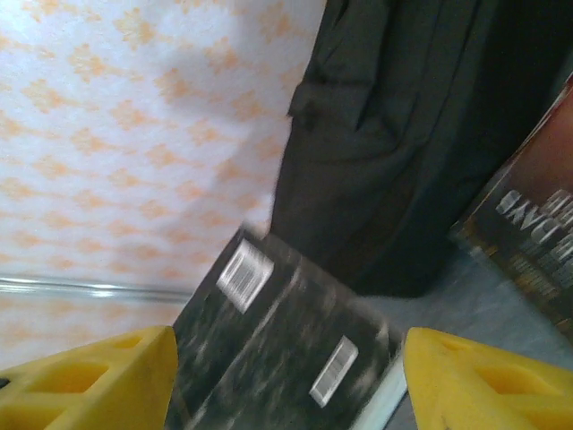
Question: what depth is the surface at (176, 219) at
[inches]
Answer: 30.2 inches

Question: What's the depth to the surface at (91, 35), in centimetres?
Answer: 49.0 centimetres

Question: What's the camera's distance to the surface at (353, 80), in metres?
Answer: 0.353 metres

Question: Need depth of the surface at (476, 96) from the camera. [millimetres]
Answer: 245 millimetres

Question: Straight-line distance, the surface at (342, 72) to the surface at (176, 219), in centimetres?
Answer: 52.5 centimetres

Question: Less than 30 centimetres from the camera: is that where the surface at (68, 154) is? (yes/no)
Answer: no

